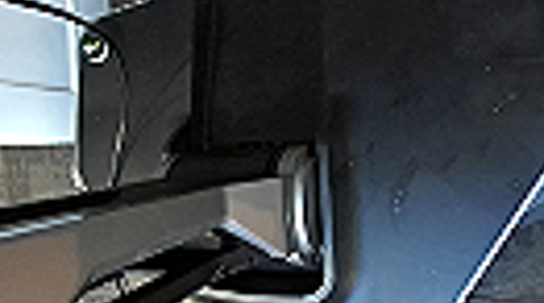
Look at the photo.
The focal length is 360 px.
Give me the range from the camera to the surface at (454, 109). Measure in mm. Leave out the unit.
372

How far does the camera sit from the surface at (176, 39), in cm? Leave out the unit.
53

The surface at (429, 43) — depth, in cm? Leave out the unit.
39

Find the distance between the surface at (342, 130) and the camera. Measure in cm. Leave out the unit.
42

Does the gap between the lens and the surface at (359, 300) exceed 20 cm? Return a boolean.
true

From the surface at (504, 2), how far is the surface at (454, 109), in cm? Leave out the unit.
12

